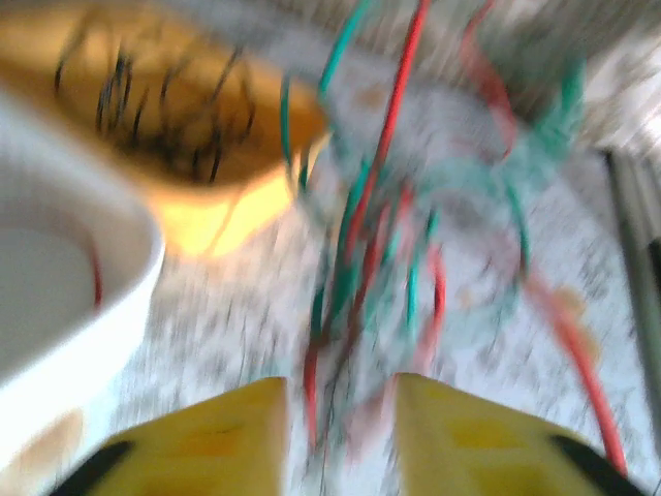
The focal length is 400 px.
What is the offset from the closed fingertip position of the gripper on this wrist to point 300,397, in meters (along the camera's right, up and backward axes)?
(-0.020, -0.047, -0.126)

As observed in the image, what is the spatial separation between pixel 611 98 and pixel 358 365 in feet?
1.77

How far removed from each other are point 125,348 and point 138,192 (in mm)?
80

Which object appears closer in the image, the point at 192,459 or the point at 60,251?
the point at 192,459

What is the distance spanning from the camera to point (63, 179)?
0.22m

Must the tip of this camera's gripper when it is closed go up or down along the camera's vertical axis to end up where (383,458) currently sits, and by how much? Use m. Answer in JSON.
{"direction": "down", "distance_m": 0.075}

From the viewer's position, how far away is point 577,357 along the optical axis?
0.29m

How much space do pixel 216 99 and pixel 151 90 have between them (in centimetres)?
6.4

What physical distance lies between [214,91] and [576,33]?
464mm

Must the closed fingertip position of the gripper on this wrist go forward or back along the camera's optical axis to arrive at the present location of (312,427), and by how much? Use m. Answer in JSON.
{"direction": "forward", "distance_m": 0.117}

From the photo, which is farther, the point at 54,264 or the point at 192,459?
the point at 54,264

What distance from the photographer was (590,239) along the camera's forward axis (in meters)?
0.40

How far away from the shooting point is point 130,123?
12.96 inches

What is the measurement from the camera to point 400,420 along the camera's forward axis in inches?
3.18

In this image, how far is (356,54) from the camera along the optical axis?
0.56 metres

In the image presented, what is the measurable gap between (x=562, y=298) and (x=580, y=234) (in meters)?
0.11

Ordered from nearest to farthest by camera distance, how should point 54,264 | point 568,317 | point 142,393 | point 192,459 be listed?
point 192,459, point 142,393, point 54,264, point 568,317

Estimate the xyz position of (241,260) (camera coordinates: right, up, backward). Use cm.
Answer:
(-6.3, -0.8, -27.1)

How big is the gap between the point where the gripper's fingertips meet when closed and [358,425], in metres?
0.14

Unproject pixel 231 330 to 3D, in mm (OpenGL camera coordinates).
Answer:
(-60, -48, -237)

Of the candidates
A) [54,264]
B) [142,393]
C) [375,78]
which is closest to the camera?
[142,393]

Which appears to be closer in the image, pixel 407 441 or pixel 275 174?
pixel 407 441

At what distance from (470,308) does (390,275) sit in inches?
2.50

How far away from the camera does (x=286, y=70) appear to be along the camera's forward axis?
1.552ft

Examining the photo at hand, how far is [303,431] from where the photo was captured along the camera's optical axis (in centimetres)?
20.8

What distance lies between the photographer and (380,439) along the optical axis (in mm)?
216

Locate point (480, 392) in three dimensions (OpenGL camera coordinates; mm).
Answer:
(92, -90, -251)
